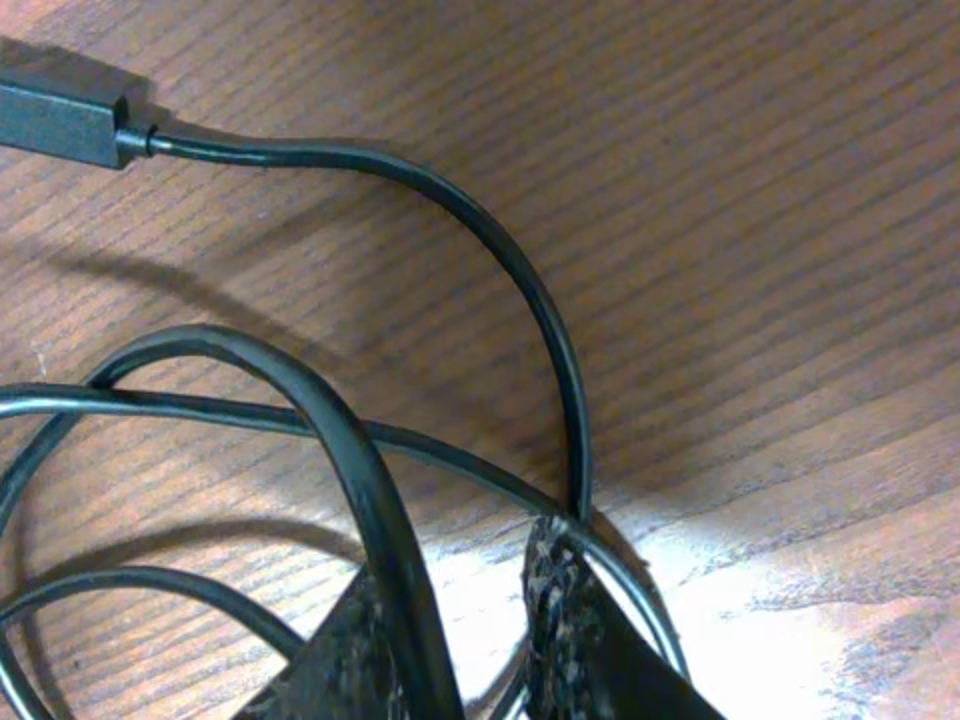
[request] Where does the black USB plug near (29, 113) sit laterally compared with the fingertips? [inches]
[reply] 3.3 in to the left
[request] Along the approach vector, what's the offset from the TCP to the black USB plug near (29, 113)? [inches]
[reply] 2.5 in
